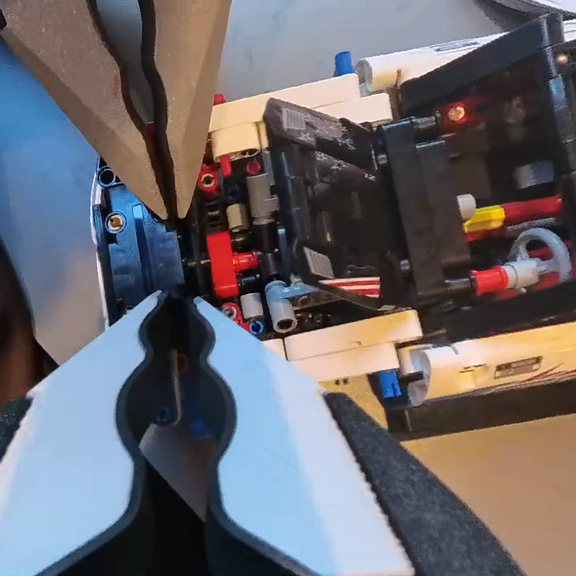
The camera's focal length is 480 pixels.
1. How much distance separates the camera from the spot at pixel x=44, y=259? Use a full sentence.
The spot at pixel x=44, y=259 is at a depth of 188 mm.
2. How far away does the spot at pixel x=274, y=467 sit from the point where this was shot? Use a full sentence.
The range from the camera to the spot at pixel x=274, y=467 is 79 mm.
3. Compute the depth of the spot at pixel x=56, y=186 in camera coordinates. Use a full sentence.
Along the camera's viewing axis, the spot at pixel x=56, y=186 is 195 mm out.
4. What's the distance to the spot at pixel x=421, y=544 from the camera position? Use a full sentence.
The camera sees the spot at pixel x=421, y=544 at a depth of 70 mm.
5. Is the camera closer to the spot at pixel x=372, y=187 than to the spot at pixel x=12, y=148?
Yes
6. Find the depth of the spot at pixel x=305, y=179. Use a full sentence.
From the viewpoint of this photo, the spot at pixel x=305, y=179 is 125 mm away.
